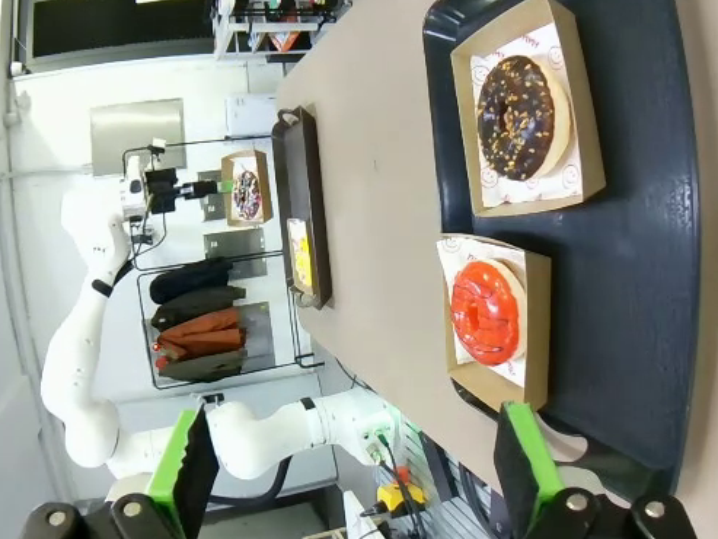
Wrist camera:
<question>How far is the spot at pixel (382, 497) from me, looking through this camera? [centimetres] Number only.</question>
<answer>107.7</answer>
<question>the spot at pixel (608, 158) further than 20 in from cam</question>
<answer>No.</answer>
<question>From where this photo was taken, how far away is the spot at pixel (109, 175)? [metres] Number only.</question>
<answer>4.025</answer>
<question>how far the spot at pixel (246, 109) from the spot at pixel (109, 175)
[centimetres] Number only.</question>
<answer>129.4</answer>
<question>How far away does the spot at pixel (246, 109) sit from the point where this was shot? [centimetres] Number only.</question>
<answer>432.6</answer>
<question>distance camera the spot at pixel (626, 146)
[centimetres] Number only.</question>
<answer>30.7</answer>
